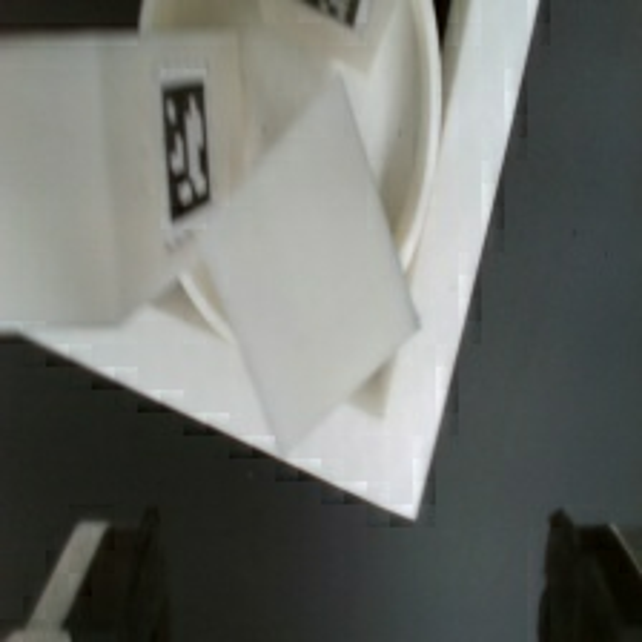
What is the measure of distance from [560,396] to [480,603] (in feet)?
0.22

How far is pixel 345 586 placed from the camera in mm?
221

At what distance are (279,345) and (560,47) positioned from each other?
13.7 cm

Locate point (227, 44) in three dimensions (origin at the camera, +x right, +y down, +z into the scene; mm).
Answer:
(-31, -48, 143)

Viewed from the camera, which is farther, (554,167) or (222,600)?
(222,600)

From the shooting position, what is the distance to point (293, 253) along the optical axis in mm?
95

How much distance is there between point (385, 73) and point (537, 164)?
0.07 metres

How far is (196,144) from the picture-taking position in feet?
0.42

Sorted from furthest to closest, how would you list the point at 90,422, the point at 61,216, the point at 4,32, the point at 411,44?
the point at 90,422 > the point at 4,32 > the point at 411,44 > the point at 61,216

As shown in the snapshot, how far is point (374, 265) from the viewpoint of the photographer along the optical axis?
3.75 inches

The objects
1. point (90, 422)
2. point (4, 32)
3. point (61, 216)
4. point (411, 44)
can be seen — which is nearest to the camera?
point (61, 216)

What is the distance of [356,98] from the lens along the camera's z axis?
0.17m

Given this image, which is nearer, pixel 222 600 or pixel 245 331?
pixel 245 331

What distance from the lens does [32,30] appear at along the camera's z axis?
0.18m

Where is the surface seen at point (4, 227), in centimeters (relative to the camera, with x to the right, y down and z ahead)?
(-6.8, -1.1, 9.6)

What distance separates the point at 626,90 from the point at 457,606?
0.15 metres

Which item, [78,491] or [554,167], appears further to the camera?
[78,491]

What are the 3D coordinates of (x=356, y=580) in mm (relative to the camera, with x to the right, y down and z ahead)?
(15, 72, 220)

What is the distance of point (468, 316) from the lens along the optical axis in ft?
0.63

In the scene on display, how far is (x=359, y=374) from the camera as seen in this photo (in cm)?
10.0

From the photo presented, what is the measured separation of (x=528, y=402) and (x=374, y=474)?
7.5 cm

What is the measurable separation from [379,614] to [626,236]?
14.4 centimetres

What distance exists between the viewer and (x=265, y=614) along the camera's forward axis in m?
0.23
